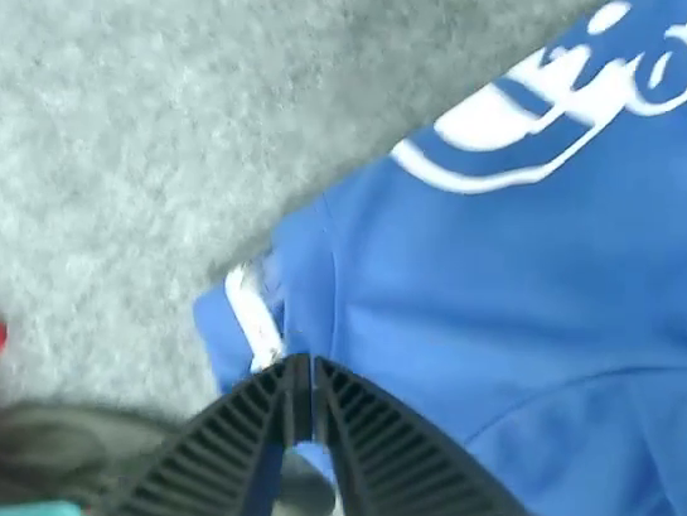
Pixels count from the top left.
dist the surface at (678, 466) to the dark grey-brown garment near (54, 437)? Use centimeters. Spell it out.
twenty-five centimetres
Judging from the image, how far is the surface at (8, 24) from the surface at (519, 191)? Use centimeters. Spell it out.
twenty-one centimetres
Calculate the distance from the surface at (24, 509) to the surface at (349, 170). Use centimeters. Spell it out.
nineteen centimetres
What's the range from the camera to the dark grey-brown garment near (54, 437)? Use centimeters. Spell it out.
twenty-four centimetres
